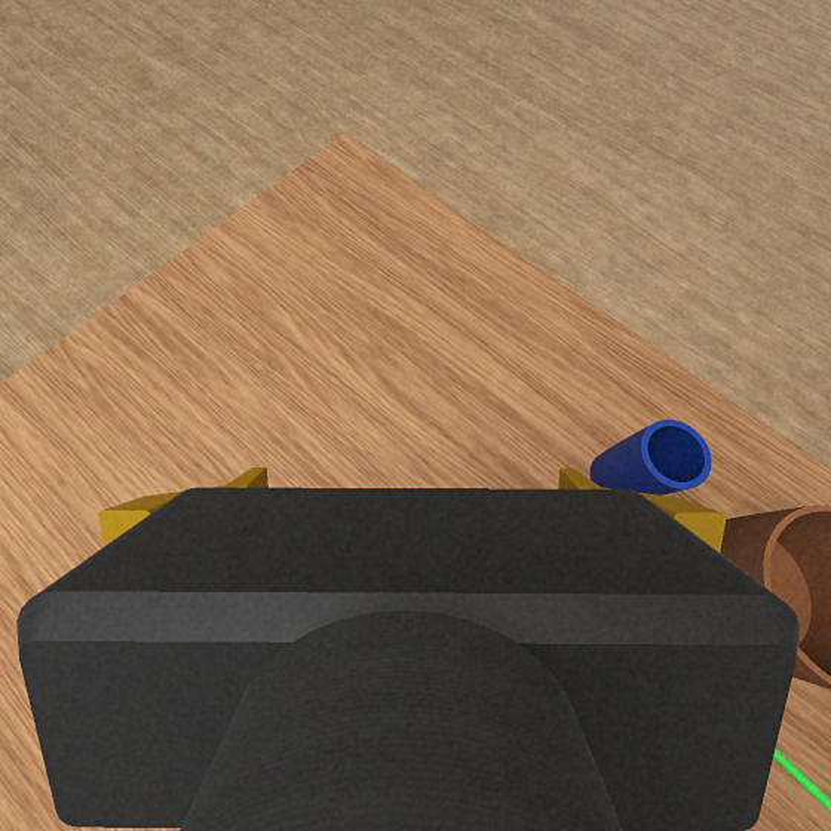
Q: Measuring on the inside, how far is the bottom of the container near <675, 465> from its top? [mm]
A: Approximately 53 mm
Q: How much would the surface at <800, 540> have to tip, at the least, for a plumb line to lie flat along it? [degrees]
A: Approximately 2 degrees
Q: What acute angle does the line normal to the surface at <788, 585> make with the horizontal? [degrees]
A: Approximately 90 degrees
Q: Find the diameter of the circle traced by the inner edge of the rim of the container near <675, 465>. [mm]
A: Approximately 27 mm
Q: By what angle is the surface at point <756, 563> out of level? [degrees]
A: Approximately 89 degrees
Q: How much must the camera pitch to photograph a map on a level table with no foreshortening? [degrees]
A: Approximately 20 degrees
